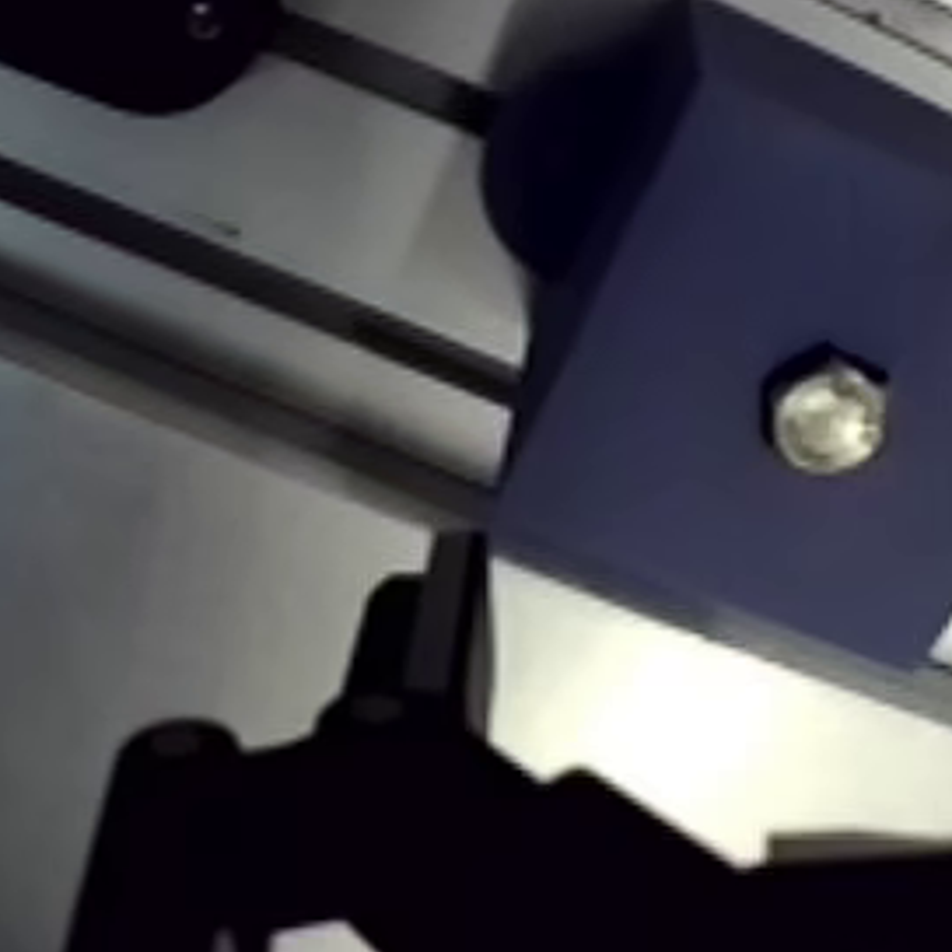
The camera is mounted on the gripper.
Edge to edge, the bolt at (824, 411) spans 0.016 m.
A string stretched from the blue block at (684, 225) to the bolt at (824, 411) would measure 0.034 m.
